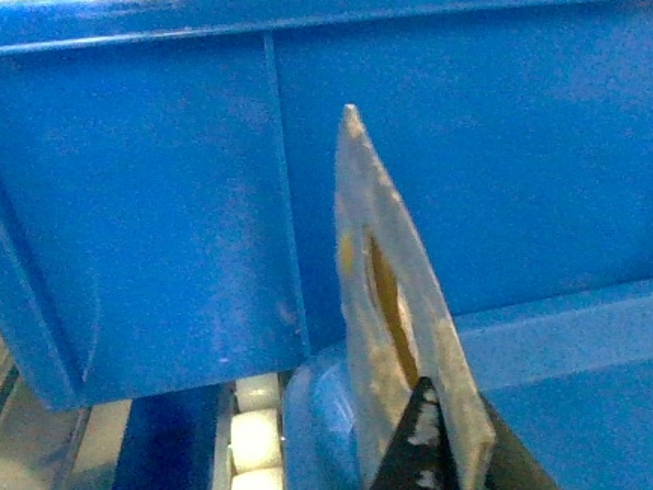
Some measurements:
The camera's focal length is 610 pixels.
From the camera, how far is pixel x=644, y=242 (millimetres)? Answer in a sentence.
From the lens, pixel x=644, y=242 is about 281 millimeters away.
Tell me the distance from the camera to pixel x=390, y=209. Report lengths in millimetres. Answer in a sentence.
From the viewpoint of this photo, pixel x=390, y=209 is 106 millimeters away.
Is pixel x=171, y=34 further back in the scene than pixel x=266, y=386?
no
Give me the direct distance from pixel x=216, y=344 to pixel x=171, y=34. Report lengths in millimetres. Answer in a sentence.
The real-world distance between pixel x=216, y=344 and pixel x=171, y=34 is approximately 131 millimeters.
What distance is pixel x=121, y=410 from the camera at (millimetres)? Answer in a sentence.
From the lens, pixel x=121, y=410 is about 330 millimeters away.
Between pixel x=121, y=410 and pixel x=390, y=209, what's the distance (millimetres)? Answer in a sentence.
The segment joining pixel x=121, y=410 and pixel x=390, y=209 has a length of 269 millimeters.
